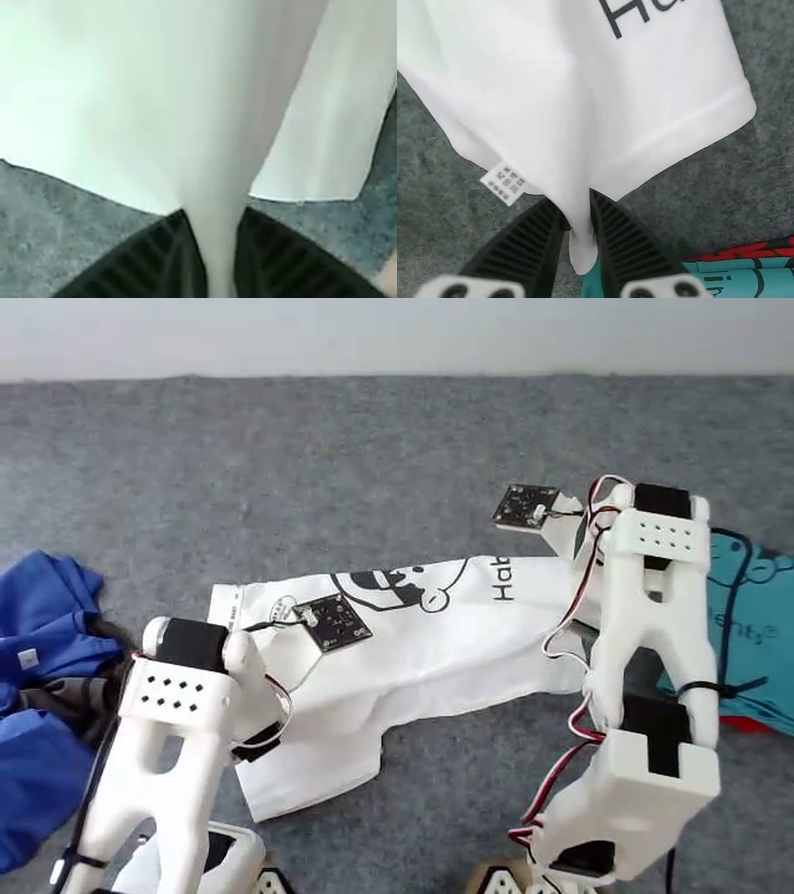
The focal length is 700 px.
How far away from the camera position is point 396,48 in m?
0.169

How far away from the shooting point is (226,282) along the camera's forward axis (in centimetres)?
12.5

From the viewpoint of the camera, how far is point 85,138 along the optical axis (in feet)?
0.588

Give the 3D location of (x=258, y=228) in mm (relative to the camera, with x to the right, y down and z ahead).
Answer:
(11, 14, 124)

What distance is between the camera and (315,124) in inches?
6.87

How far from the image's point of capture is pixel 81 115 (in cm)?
17.6

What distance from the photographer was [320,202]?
0.655 feet

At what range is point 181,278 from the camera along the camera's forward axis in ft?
0.390

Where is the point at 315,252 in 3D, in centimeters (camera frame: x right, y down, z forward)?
(2.0, 1.7, 11.6)

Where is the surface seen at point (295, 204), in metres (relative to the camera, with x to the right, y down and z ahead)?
(0.028, 0.016, 0.199)

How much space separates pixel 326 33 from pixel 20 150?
0.086m

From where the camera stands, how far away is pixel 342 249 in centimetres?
20.7

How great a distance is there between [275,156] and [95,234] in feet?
0.202

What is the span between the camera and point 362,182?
196 mm
